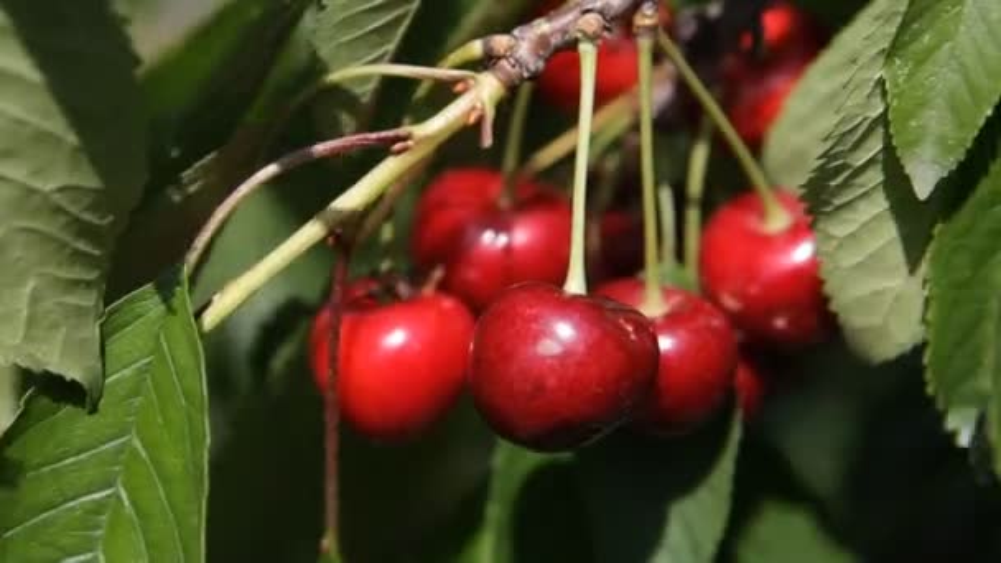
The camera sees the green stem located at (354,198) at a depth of 0.38m.
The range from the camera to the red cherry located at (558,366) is 0.37m.
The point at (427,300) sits 0.42m from the camera.
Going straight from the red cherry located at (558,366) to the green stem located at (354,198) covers 0.04m.
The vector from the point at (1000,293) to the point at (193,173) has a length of 0.12m.
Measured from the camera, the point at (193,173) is 0.40m away.
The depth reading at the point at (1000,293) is 0.35m.
